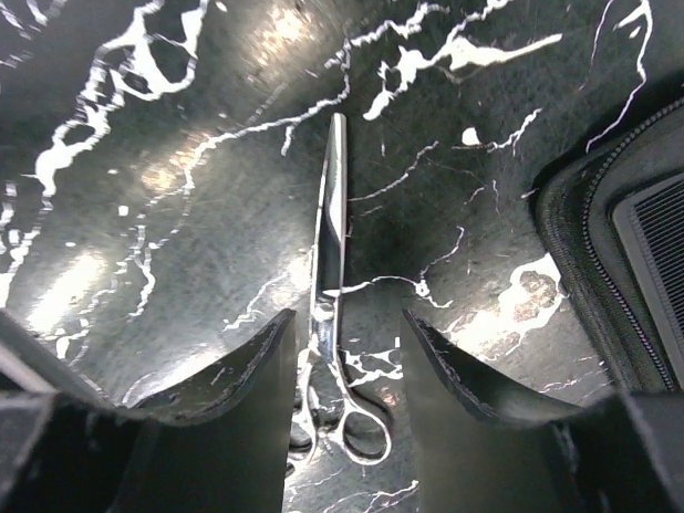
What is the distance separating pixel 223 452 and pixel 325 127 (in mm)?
114

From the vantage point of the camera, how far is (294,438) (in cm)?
19.9

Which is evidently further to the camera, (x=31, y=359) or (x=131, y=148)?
(x=31, y=359)

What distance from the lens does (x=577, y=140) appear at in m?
0.14

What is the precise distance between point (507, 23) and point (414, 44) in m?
0.03

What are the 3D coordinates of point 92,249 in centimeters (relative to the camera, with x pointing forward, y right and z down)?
(17.8, -10.2, -0.3)

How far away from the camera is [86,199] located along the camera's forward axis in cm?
17.1

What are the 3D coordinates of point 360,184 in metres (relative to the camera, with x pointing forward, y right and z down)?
(0.155, 0.007, -0.026)

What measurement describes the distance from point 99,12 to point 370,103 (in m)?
0.10

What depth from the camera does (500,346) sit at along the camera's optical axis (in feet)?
0.56

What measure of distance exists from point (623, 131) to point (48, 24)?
197 mm

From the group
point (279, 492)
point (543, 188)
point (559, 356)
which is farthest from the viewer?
point (559, 356)

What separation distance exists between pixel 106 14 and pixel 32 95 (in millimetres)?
42

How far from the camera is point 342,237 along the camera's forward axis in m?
0.16

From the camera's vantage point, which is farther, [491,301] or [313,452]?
[313,452]

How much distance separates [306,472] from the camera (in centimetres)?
20.5

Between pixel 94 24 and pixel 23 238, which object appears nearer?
pixel 94 24

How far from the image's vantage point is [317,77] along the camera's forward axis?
0.14 m

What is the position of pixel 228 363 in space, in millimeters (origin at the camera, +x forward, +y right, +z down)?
(97, -25, 24)

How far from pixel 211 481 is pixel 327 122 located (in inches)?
4.69

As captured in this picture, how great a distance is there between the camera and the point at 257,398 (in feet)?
0.29

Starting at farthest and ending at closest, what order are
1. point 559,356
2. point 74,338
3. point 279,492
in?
point 74,338 → point 559,356 → point 279,492

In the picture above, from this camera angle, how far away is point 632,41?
0.13m
